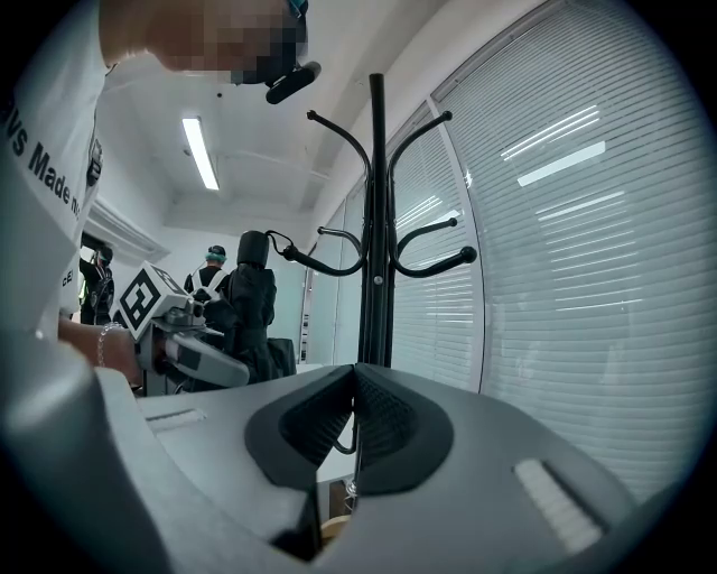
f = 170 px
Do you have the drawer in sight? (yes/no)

No.

Need depth of the coat rack from the camera. Give it in centimeters. Roughly is fine. Spell it out. If it isn't there, say none.

Twenty-eight centimetres.

